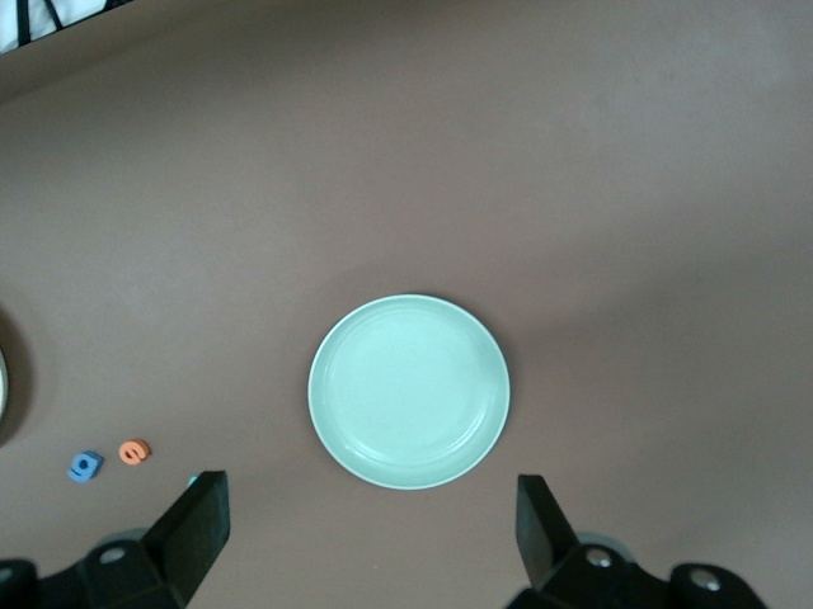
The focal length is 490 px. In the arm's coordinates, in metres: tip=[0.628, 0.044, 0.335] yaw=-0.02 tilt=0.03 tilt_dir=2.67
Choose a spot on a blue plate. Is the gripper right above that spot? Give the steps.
Blue plate: at (410, 392)
Going straight down, the gripper lands at: (403, 331)
Error right in the picture ~ 0.006 m
Error up in the picture ~ -0.065 m
Picture right, in the arm's axes = (cos(yaw), sin(yaw)) = (cos(-0.02), sin(-0.02)) = (1.000, -0.020)
Picture up, in the arm's axes = (-sin(yaw), cos(yaw)) = (0.020, 1.000)
Move = error right * picture right + error up * picture up = 0.006 * (1.000, -0.020) + (-0.065) * (0.020, 1.000) = (0.005, -0.065) m
New position = tip + move = (0.628, 0.044) + (0.005, -0.065) = (0.633, -0.021) m
Length of the move = sqrt(0.005**2 + (-0.065)**2) = 0.065 m
Lined up (within 0.02 m)? 0.065 >= 0.02, so no
